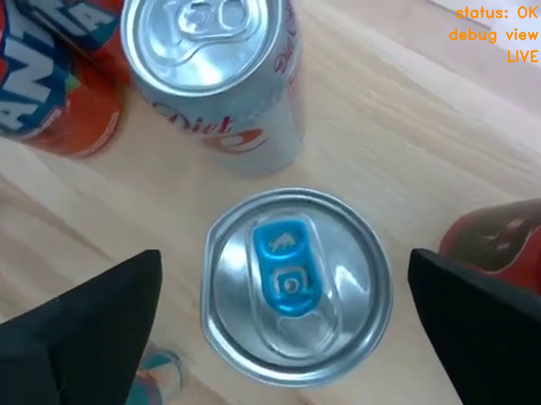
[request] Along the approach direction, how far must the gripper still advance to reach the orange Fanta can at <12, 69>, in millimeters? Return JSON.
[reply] {"answer_mm": 72}
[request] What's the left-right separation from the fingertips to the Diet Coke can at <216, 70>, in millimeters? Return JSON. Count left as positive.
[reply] {"left_mm": 25}
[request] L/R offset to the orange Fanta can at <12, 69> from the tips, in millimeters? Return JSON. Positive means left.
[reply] {"left_mm": 116}
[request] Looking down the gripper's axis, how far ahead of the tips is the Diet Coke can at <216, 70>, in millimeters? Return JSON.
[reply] {"answer_mm": 30}
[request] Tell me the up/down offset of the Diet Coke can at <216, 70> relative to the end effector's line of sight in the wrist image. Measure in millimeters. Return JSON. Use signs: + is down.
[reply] {"down_mm": -54}
